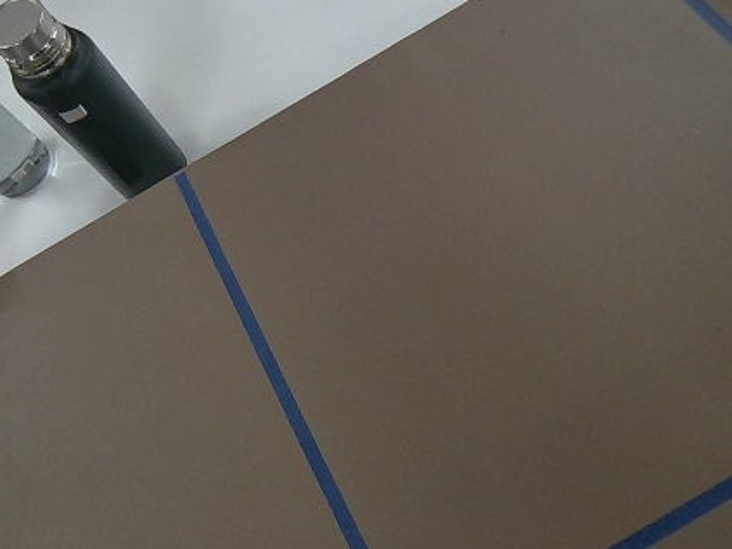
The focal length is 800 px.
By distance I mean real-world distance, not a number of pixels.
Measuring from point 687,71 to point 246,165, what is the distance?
332mm

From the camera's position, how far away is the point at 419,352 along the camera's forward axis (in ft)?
1.765

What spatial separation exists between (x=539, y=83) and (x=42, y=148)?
49.4 centimetres

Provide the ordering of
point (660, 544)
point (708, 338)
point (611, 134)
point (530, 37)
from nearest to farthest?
point (660, 544) → point (708, 338) → point (611, 134) → point (530, 37)

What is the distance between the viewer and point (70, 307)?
2.023ft

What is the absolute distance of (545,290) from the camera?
53.5 cm

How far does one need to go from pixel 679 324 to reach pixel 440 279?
0.506 ft

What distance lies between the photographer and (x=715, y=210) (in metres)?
0.531

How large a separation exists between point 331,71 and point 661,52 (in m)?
0.318

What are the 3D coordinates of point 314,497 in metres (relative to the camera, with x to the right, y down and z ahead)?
(-0.033, 0.143, 0.515)

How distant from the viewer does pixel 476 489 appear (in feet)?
1.620

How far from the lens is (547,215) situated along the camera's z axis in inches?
21.91

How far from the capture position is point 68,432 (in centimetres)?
57.4

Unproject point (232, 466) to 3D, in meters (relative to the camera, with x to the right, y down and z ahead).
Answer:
(-0.089, 0.128, 0.536)

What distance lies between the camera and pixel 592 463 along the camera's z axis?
0.485m

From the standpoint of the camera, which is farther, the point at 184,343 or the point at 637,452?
the point at 184,343

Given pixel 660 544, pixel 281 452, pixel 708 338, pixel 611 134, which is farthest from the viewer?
pixel 611 134

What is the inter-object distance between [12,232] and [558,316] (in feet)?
1.800

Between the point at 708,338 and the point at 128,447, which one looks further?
the point at 128,447

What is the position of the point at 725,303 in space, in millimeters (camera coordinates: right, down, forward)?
(223, 18, 505)

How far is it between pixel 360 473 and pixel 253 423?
8.3 cm

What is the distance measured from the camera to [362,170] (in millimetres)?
606

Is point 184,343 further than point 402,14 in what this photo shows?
No
